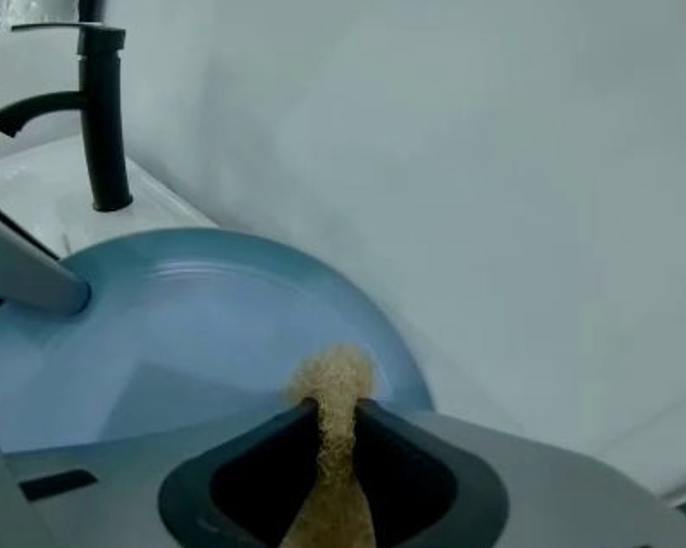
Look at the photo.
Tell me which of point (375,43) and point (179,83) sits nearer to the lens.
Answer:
The closer one is point (375,43).
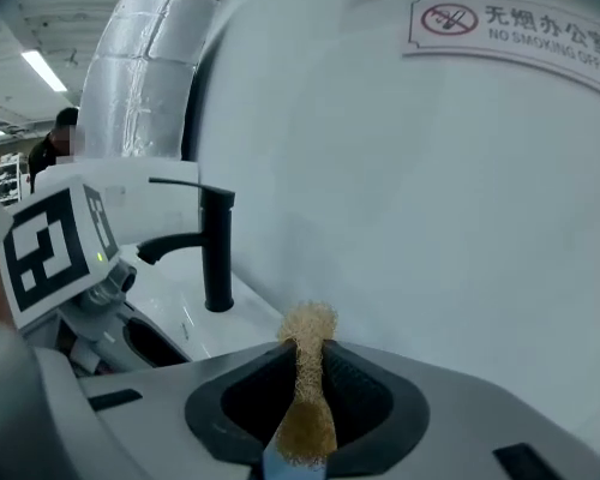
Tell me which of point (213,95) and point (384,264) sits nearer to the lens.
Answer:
The closer one is point (384,264).
